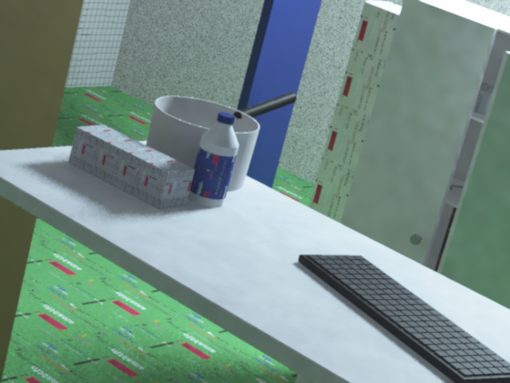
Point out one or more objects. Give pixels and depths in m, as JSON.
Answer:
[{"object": "keyboard", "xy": [409, 318], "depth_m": 2.244}, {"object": "box", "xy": [131, 166], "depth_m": 2.512}]

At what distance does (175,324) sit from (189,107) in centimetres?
142.5

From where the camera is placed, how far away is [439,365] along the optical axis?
2.115 meters

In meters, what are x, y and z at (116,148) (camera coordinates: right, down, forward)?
(-0.240, -0.074, 2.529)

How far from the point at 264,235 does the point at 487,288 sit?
1.014 metres

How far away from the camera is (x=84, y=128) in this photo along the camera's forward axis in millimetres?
2587

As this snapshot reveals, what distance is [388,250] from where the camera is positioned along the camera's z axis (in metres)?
2.581

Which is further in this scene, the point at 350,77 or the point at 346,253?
the point at 350,77

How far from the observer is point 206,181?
8.364ft

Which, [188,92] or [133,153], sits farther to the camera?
[188,92]

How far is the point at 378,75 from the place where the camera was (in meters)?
4.276

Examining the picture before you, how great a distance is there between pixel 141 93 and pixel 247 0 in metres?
0.707

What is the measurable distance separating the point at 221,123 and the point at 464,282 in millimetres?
993

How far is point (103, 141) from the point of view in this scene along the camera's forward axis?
2545mm

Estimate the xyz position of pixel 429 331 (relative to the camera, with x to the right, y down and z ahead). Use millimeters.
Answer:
(264, 212, 2209)

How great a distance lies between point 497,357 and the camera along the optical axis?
2179 millimetres

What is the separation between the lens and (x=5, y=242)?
10.403 feet

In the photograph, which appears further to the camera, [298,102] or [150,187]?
[298,102]
